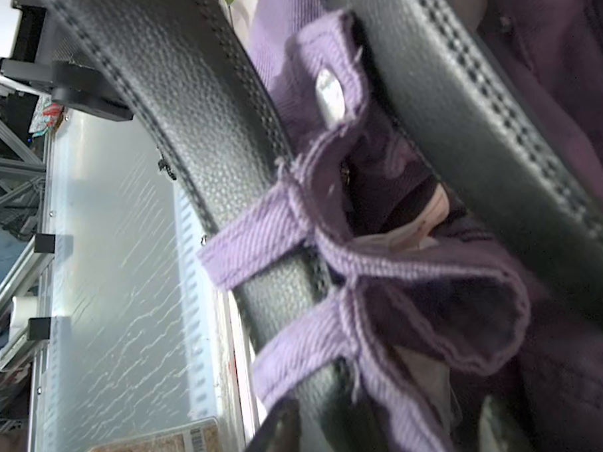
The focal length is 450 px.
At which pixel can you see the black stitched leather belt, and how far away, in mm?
(165,47), 101 mm

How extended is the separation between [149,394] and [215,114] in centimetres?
43.0

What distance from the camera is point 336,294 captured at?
0.313 ft

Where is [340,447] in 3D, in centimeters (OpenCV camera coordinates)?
(0.9, 4.1, 9.8)

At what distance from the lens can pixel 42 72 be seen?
1.144 feet

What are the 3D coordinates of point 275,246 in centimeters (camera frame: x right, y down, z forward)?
(-0.5, 0.3, 10.0)

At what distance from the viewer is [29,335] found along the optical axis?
0.751 meters

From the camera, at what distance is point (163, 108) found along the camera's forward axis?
4.14 inches

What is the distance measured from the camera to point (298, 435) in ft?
0.323

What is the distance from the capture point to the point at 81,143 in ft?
2.558

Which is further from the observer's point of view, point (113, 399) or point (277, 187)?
point (113, 399)

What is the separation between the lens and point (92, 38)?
0.350 feet

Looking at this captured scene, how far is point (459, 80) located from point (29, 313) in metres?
0.905

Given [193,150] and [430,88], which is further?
[193,150]

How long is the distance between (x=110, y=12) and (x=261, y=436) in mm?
88

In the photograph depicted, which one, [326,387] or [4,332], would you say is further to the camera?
[4,332]

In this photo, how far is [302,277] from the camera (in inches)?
3.90

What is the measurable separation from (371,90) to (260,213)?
0.035m
